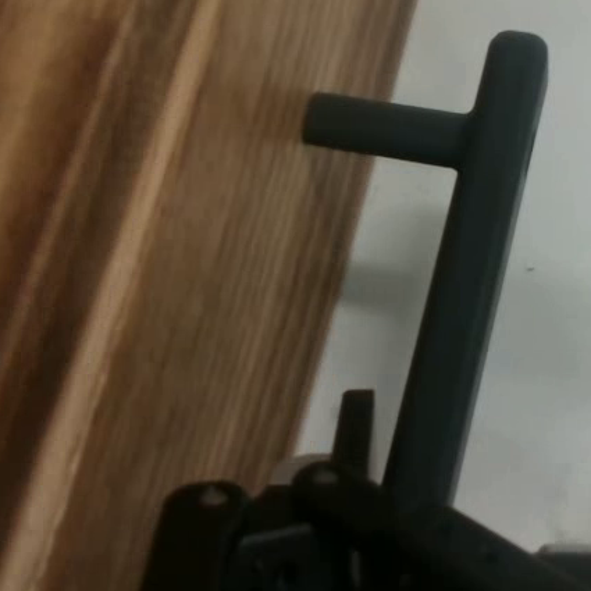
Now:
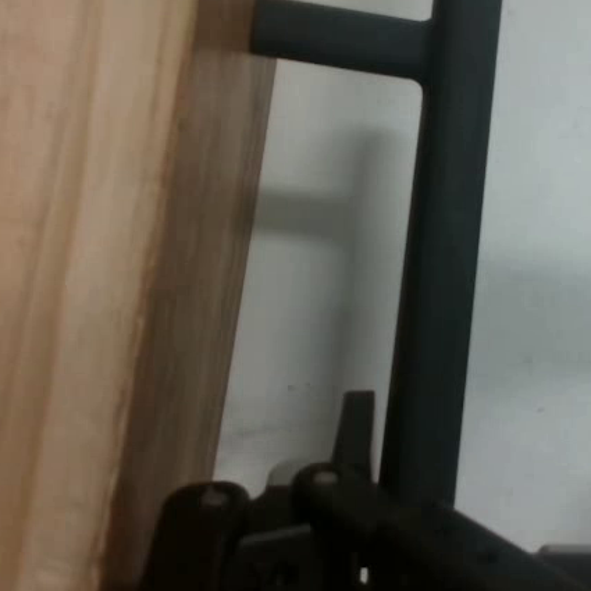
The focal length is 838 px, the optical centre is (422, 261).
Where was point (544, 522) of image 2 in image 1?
out of view
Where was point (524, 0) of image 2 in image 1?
out of view
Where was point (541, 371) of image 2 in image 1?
out of view
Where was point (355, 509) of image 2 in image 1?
on the gripper
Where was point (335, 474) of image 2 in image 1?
on the gripper
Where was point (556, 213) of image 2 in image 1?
out of view
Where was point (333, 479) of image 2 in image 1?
on the gripper
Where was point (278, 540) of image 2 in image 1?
on the gripper
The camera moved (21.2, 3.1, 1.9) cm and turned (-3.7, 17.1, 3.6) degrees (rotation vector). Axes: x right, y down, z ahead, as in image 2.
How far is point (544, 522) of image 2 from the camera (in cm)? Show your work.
Same point in image 1: out of view, so can't triangulate
Estimated depth ≈ 25.1 cm
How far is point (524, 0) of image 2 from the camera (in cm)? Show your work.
Same point in image 1: out of view, so can't triangulate
Estimated depth ≈ 28.3 cm
